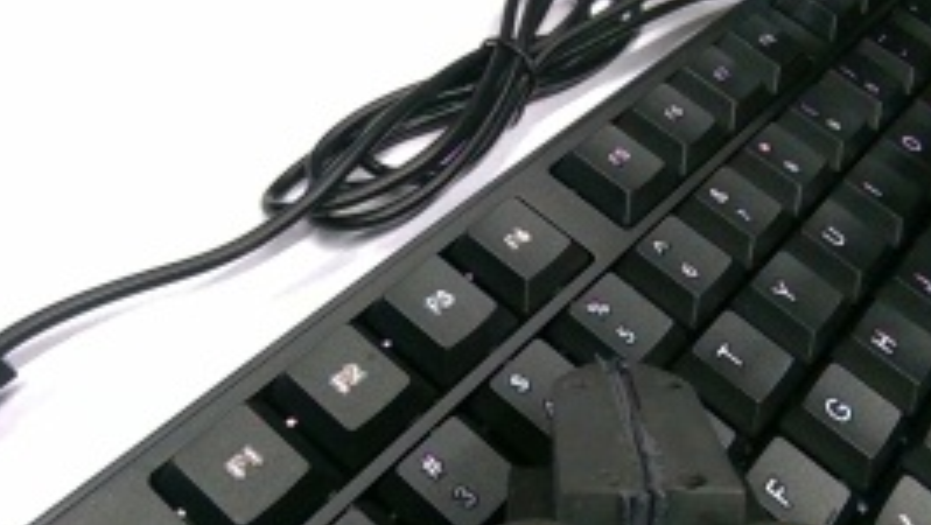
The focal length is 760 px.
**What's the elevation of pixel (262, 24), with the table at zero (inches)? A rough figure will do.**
0 inches.

